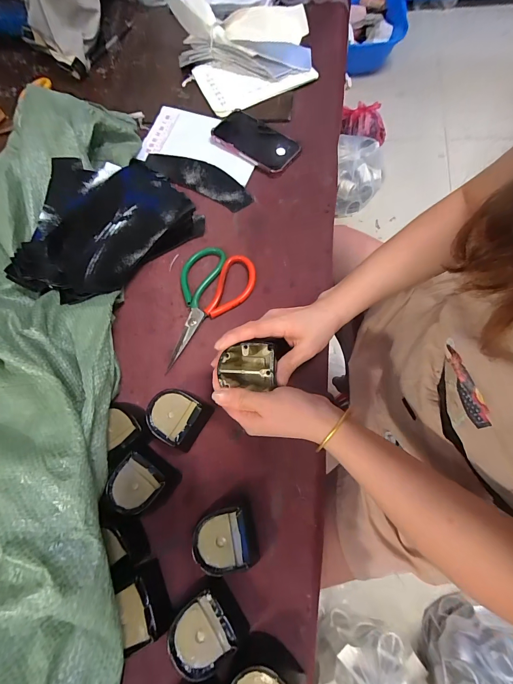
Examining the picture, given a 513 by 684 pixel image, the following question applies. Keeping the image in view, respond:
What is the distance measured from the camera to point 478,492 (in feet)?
1.068

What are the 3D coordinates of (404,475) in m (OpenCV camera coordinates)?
(0.132, 0.118, 0.277)

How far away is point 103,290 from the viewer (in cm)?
43.0

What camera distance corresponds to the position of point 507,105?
4.857 feet

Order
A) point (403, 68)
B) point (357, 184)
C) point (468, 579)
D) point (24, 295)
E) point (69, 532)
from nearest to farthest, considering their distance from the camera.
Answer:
point (468, 579)
point (69, 532)
point (24, 295)
point (357, 184)
point (403, 68)

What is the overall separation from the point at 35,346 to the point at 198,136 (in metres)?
0.438

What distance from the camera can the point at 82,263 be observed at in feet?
1.452

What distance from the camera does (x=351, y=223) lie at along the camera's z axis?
128.4cm

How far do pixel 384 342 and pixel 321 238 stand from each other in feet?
0.650

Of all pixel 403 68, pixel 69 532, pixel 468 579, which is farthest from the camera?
pixel 403 68

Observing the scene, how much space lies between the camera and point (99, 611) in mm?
256

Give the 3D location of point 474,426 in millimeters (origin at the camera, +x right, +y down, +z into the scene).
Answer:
(203, 78, 289)

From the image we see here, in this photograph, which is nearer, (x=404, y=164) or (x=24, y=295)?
(x=24, y=295)

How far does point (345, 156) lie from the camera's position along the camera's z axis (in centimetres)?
118.5

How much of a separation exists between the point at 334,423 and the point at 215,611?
21.0cm

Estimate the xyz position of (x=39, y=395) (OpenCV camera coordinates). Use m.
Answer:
(-0.242, 0.059, 0.348)

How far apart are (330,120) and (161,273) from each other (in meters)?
0.408

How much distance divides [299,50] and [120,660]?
881 mm

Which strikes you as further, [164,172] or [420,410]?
[164,172]

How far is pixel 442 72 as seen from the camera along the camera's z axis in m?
1.515

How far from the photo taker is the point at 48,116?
463 millimetres

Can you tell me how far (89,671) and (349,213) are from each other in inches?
54.98

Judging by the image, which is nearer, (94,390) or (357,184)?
(94,390)
